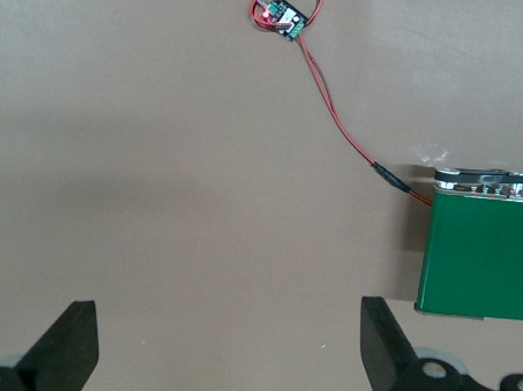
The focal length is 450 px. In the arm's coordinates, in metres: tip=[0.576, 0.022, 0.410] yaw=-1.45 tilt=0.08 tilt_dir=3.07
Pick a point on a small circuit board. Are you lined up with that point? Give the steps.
Small circuit board: at (281, 13)
Going straight down, the gripper lands at: (257, 133)
Offset right in the picture ≈ 0.033 m
Offset up in the picture ≈ 0.149 m
Picture right, in the arm's axes = (cos(yaw), sin(yaw)) = (cos(-1.45), sin(-1.45)) = (0.121, -0.993)
Picture up, in the arm's axes = (-sin(yaw), cos(yaw)) = (0.993, 0.121)
Move = offset right × picture right + offset up × picture up = 0.033 × (0.121, -0.993) + 0.149 × (0.993, 0.121) = (0.152, -0.015) m
Goal = tip + move = (0.576, 0.022) + (0.152, -0.015) = (0.728, 0.007) m
Distance to move = √(0.152² + (-0.015)²) = 0.153 m
Lined up (within 0.02 m)? 0.153 ≥ 0.02, so no
